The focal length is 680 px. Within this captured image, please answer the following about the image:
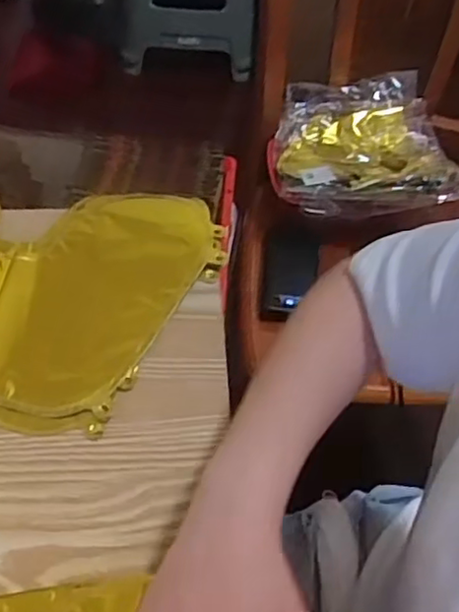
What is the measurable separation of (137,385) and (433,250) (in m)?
0.22

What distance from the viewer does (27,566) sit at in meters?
0.41

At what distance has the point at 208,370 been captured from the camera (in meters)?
0.50

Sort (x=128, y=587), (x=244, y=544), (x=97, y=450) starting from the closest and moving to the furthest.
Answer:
1. (x=244, y=544)
2. (x=128, y=587)
3. (x=97, y=450)

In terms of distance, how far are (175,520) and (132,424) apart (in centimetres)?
7.2

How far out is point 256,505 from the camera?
37.9 centimetres

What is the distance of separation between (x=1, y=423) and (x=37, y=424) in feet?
0.08

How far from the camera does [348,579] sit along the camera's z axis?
1.811 ft

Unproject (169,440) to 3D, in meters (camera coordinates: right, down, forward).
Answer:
(-0.041, 0.091, 0.461)

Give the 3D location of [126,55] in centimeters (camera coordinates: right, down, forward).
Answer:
(-31.9, -77.7, 208.7)

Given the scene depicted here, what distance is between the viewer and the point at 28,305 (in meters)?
0.51

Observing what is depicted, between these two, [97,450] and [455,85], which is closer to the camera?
[97,450]

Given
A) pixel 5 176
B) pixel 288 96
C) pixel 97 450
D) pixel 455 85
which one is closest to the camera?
pixel 97 450

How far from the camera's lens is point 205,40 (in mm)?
2047

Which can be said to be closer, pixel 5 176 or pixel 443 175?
pixel 5 176

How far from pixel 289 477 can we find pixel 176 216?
10.75 inches

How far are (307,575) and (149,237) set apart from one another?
308 millimetres

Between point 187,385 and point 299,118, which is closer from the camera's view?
point 187,385

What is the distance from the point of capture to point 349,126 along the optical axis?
1.10 meters

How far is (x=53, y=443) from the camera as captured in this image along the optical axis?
1.484ft

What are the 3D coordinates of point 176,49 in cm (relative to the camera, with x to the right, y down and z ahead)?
(-16.2, -78.8, 207.3)

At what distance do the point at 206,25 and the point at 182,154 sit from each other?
1135mm

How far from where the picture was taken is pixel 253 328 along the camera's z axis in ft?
3.08
